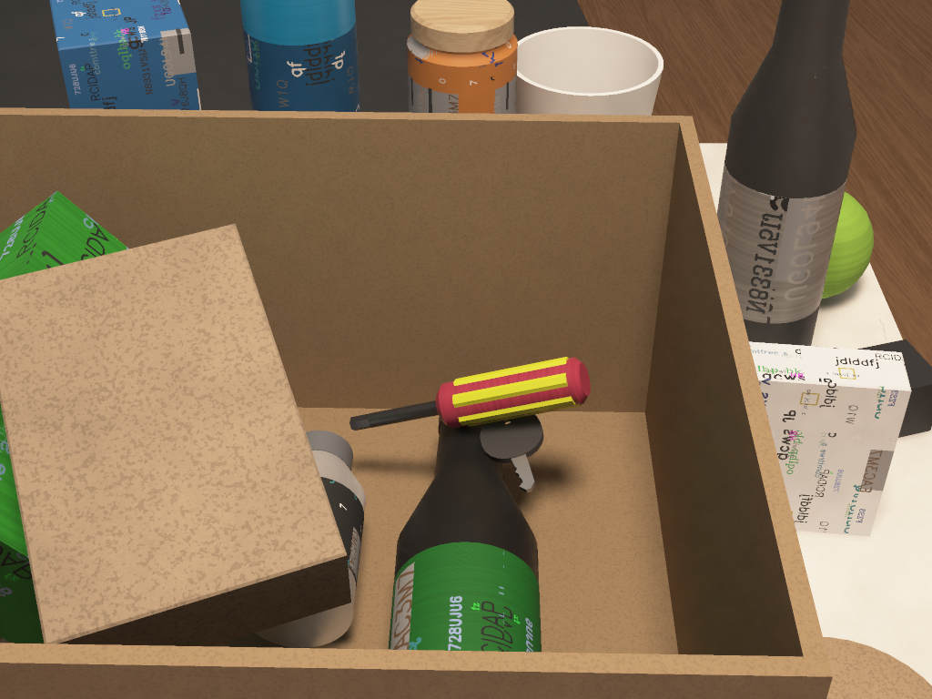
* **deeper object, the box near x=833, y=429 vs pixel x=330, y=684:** the box near x=833, y=429
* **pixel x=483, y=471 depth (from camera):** 55.9 cm
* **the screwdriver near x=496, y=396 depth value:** 56.3 cm
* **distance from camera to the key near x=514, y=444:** 56.9 cm
